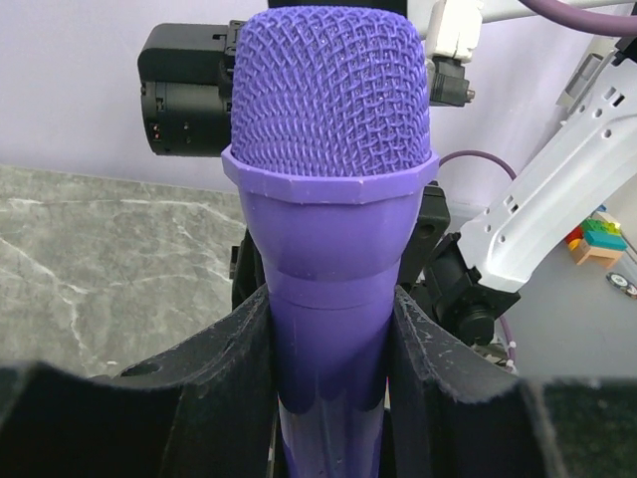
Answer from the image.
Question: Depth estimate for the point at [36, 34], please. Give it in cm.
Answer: Somewhere near 48.3 cm.

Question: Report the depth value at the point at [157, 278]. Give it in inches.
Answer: The point at [157, 278] sits about 18.7 in away.

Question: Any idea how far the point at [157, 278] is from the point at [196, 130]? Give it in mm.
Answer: The distance is about 274 mm.

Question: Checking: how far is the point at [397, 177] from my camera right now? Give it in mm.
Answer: 87 mm.

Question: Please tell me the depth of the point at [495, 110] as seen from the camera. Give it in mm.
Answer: Maybe 616 mm.

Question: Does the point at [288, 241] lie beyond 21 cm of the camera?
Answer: No

